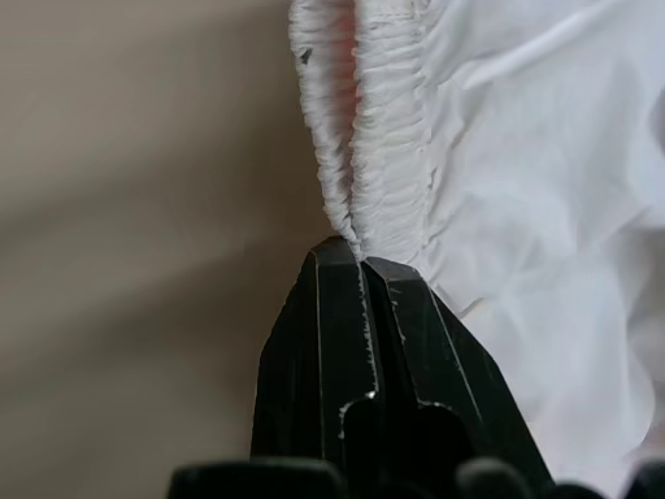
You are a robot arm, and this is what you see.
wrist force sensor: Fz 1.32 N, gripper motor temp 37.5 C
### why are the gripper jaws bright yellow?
They aren't yellow, the jaws are black with some scuffed edges.

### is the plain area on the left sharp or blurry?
soft and blurry

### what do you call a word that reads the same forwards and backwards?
a palindrome

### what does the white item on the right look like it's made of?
thin, wrinkled fabric

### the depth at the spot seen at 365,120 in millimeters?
The depth is 80 mm.

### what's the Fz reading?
1.32 N

